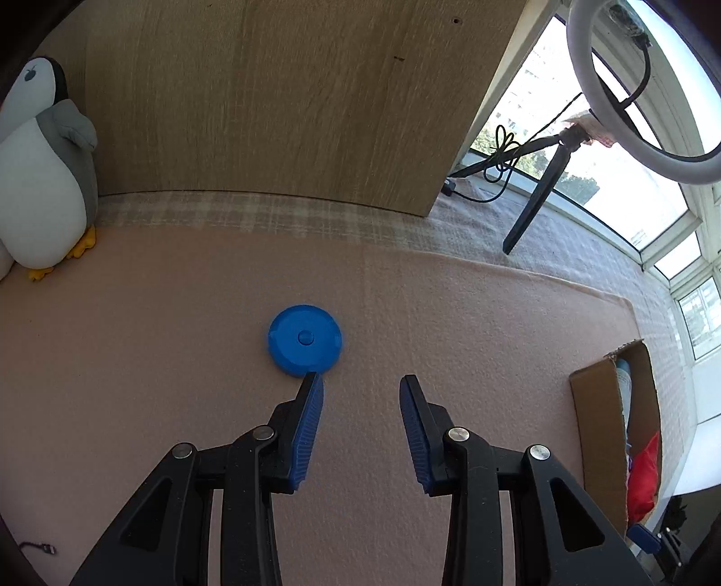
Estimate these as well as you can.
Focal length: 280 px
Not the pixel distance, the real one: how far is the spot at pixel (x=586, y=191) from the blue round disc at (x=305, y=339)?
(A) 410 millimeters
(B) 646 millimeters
(B)
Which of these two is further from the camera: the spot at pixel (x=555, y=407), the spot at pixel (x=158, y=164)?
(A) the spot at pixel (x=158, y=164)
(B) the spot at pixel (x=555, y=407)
(B)
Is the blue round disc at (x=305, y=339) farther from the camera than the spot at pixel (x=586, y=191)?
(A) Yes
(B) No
(B)
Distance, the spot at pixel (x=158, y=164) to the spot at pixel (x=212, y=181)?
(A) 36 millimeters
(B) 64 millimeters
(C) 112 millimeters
(B)
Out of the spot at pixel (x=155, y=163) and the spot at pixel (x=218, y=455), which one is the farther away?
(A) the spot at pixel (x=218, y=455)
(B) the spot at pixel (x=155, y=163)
(B)
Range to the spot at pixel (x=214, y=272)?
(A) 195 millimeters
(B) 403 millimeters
(A)
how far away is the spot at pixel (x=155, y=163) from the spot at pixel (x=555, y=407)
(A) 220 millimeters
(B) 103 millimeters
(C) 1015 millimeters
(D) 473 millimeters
(D)
